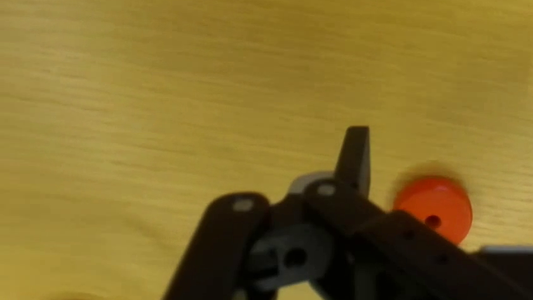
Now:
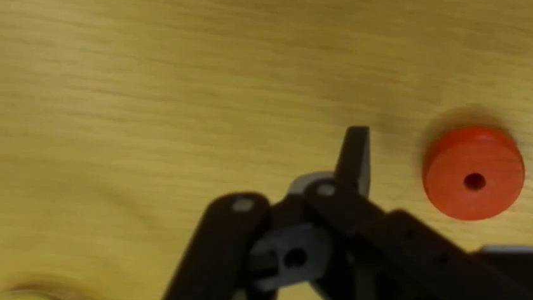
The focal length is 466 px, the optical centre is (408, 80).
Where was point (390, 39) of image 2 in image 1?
[369, 111]
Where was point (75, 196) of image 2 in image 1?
[113, 227]
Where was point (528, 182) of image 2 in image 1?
[476, 223]
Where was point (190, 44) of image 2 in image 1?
[215, 112]
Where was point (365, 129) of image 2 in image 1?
on the gripper
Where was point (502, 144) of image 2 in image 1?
[455, 193]
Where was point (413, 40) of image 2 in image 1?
[387, 112]
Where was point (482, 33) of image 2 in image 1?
[439, 108]
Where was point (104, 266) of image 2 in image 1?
[130, 287]
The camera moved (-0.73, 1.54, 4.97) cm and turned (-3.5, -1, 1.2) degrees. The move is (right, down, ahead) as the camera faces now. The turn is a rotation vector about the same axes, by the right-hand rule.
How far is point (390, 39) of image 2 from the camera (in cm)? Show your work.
In image 1: (369, 111)
Lens distortion: small
With the camera's turn undone = (369, 111) rotated by (3.5, 1, -1.2) degrees = (378, 83)
Disparity in y = 83 - 39 = 44 px
Pixels from centre = 83 - 80 = 3 px
Depth = (focal length * move down - pixels from centre * move ahead) / disparity = (466 * 1.54 - 3 * 4.97) / 44 = (717.64 - 14.91) / 44 = 702.73 / 44 = 16.0 cm
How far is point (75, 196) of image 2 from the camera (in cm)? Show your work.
In image 1: (113, 227)
Lens distortion: small
With the camera's turn undone = (113, 227) rotated by (3.5, 1, -1.2) degrees = (132, 201)
Disparity in x = 132 - 75 = 57 px
Pixels from centre = 132 - 408 = -276 px
Depth = (focal length * move right - pixels from centre * move ahead) / disparity = (466 * (-0.73) - (-276) * 4.97) / 57 = (-340.18 - (-1371.72)) / 57 = 1031.54 / 57 = 18.1 cm
